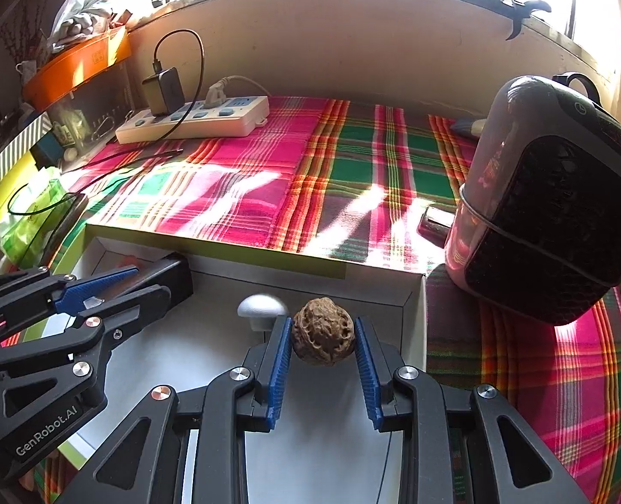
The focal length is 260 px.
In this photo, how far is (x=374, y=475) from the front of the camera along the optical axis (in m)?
0.09

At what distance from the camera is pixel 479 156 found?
0.10 meters

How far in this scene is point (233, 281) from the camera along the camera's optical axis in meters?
0.16

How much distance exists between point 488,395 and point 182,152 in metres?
0.33

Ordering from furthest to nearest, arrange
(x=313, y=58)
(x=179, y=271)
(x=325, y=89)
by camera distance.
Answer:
(x=325, y=89) > (x=313, y=58) > (x=179, y=271)

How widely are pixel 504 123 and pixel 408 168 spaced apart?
0.517 ft

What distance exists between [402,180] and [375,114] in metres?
0.15

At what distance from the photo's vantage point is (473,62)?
25.6cm

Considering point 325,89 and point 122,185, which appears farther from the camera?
point 325,89

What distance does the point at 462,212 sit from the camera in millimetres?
121

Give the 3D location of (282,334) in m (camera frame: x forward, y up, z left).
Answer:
(0.105, -0.034, 0.012)

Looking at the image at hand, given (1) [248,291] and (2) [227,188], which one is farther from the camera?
(2) [227,188]

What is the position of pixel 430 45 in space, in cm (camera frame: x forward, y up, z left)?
(26.4, 30.0, -16.9)

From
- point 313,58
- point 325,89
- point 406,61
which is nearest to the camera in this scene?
point 406,61

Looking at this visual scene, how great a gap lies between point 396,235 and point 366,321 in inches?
3.44

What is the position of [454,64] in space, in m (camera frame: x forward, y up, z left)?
(0.271, 0.279, -0.208)

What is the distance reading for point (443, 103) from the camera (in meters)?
0.33

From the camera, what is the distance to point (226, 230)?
0.19 metres

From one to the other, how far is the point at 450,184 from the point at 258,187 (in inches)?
6.92

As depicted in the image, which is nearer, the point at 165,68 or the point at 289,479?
the point at 289,479

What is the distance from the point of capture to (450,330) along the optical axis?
5.27 inches

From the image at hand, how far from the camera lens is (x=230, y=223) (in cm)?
19.3

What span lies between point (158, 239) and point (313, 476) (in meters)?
0.16
